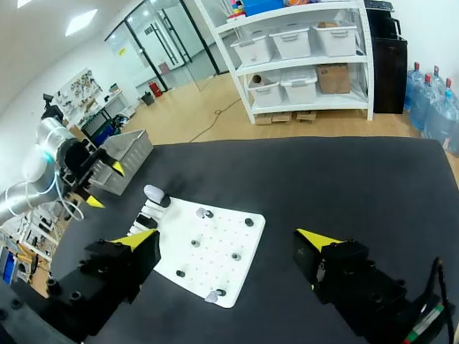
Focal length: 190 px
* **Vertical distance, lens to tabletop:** 27.2 centimeters
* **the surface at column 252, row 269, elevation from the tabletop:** 0.0 centimeters
